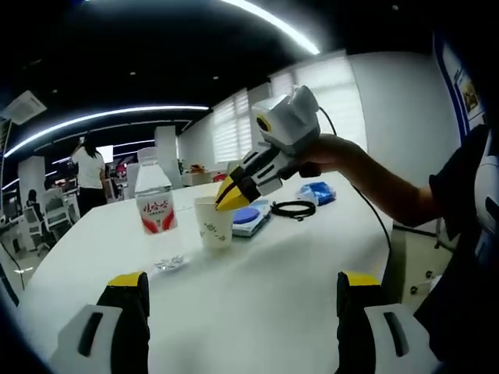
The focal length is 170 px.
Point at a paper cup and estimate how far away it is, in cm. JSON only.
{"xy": [215, 224], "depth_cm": 25.0}
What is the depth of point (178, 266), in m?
0.22
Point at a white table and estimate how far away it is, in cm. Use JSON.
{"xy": [264, 266], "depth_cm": 21.9}
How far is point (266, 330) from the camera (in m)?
0.11
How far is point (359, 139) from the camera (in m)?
1.83
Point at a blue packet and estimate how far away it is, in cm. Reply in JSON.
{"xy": [319, 192], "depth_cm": 51.0}
